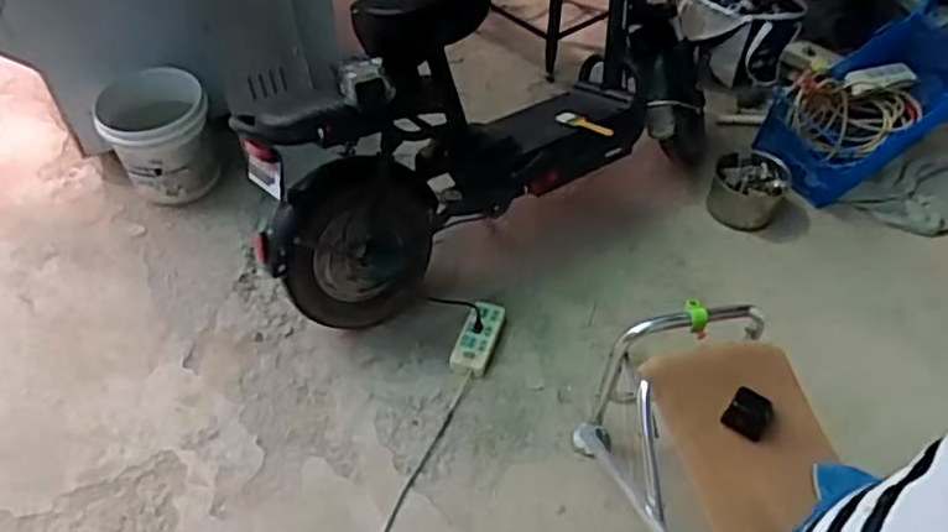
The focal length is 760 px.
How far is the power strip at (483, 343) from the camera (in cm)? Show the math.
Edges: (492, 303), (465, 369)
True size ~ 16.3 cm
Apparent size = sqrt((492 - 465)**2 + (369 - 303)**2) = 71 px
Depth = focal length * true size / apparent size = 760 * 16.3 / 71 = 174.5 cm
